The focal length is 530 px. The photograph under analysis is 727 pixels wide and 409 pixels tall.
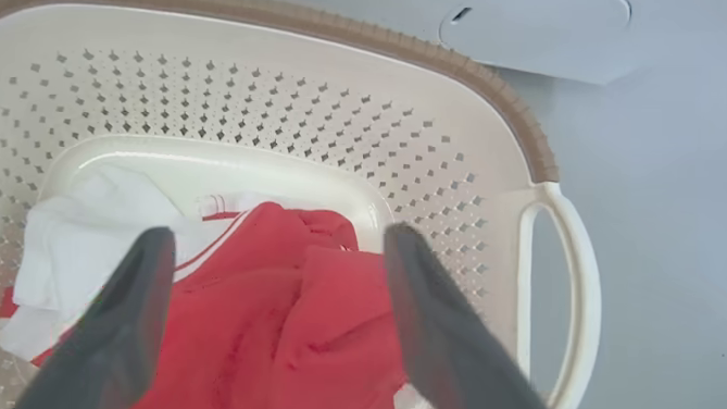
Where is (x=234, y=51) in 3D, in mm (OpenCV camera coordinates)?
(-69, -81, 281)

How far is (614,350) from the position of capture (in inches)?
18.27

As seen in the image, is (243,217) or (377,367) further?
(243,217)

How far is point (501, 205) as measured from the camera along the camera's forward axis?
1.027 feet

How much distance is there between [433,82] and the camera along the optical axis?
0.289m

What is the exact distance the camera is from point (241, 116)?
347 mm

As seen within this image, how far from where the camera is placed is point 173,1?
25.2cm

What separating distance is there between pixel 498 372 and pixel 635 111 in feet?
1.653

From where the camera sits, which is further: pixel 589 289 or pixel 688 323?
pixel 688 323

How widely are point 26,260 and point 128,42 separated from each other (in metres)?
0.144

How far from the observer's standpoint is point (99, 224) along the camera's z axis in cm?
32.6

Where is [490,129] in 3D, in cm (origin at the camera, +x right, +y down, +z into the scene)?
(6.7, -4.0, 30.2)

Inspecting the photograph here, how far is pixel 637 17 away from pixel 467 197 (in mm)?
156

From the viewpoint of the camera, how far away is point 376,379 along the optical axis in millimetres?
272

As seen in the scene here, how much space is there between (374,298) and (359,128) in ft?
0.378

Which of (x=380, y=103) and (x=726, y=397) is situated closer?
(x=380, y=103)

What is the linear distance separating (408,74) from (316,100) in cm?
6.1

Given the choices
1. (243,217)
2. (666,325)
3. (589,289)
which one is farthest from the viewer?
(666,325)

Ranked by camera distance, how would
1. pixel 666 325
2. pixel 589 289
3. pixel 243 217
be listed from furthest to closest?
pixel 666 325 > pixel 243 217 > pixel 589 289

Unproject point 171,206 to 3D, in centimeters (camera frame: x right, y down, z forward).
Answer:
(-13.7, 0.2, 36.8)

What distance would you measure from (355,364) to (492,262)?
4.02 inches

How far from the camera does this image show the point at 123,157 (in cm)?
36.6

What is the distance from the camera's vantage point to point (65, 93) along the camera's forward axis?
11.39 inches
